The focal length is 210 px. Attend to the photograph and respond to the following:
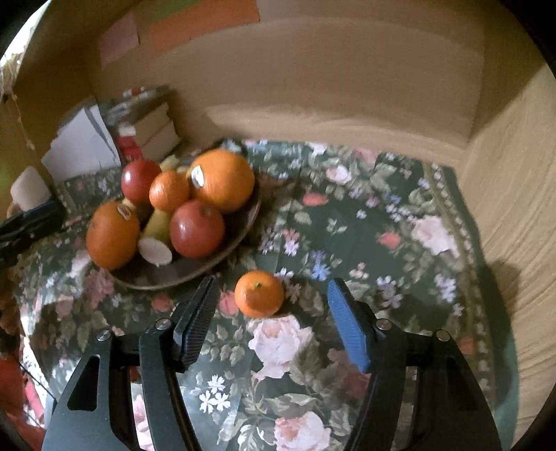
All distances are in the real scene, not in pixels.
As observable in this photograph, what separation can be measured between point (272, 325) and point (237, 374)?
44 millimetres

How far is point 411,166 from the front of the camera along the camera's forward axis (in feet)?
0.824

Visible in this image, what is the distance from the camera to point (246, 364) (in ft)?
0.401

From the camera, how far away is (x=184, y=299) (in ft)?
0.524

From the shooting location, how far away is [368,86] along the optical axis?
21.9cm

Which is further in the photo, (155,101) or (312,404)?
(155,101)

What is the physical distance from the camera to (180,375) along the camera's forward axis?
117mm

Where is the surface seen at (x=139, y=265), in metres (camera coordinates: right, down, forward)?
(-0.130, 0.035, 0.179)

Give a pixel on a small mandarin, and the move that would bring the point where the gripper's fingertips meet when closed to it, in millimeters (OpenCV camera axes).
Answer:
(259, 294), offset (-10, 5, 5)

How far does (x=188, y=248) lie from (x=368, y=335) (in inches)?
5.38

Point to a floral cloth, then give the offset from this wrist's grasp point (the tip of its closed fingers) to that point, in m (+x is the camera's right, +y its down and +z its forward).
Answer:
(365, 222), offset (0.088, -0.043, 0.063)

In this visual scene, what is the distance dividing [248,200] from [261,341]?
13.0 cm

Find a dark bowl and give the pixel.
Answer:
[195, 274]

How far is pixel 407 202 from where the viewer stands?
0.721 ft

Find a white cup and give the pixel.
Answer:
(30,189)

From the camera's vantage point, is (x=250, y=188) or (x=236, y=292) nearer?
(x=236, y=292)

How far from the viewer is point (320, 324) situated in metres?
0.140

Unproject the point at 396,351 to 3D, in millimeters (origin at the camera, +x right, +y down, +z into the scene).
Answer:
(42, 41, 55)

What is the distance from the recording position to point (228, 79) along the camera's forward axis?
0.269 metres

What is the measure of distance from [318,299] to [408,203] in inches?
6.50
